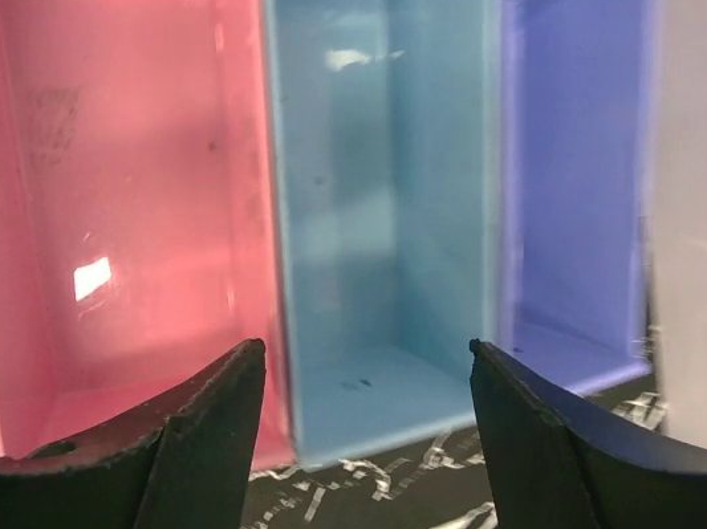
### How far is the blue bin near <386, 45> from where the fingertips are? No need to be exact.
138 millimeters

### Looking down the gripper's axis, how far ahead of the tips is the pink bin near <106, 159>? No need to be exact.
71 millimeters

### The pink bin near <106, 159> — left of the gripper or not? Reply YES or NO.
YES

